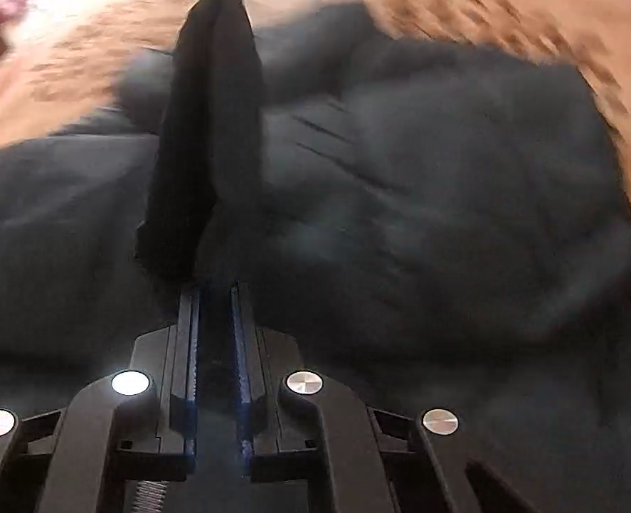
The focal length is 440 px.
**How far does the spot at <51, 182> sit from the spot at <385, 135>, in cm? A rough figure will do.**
About 22 cm.

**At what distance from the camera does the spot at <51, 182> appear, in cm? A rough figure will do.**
About 25 cm.

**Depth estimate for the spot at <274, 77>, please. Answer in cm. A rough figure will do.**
About 32 cm.

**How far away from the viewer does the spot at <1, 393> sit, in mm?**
About 198 mm.

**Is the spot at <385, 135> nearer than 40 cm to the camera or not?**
Yep.

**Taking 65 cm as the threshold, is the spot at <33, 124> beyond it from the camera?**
Nope.

